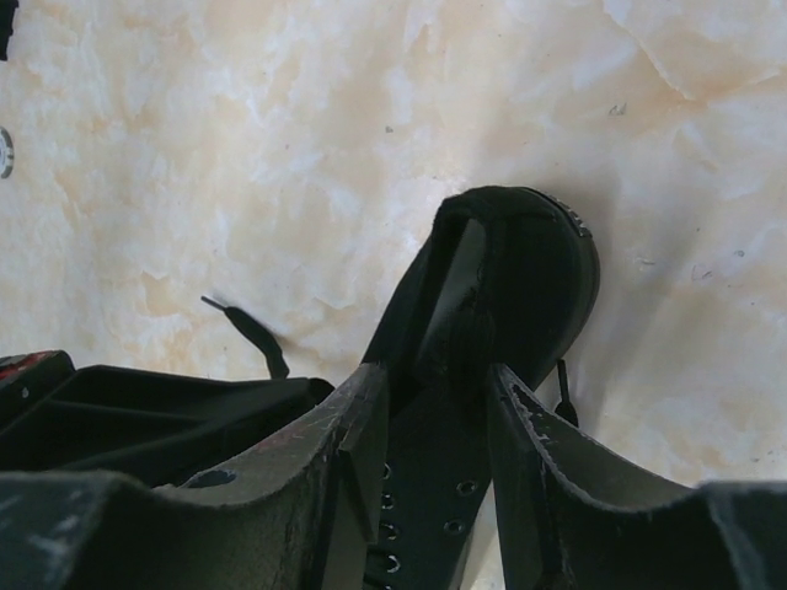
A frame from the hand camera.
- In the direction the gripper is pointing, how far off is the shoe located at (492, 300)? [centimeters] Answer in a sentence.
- Only counting the approach direction, the shoe located at (492, 300) is forward of the fingertip plane by 2.1 cm.
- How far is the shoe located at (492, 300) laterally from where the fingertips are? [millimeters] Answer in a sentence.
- With respect to the gripper tips, the lateral displacement of the shoe located at (492, 300) is 17 mm right.
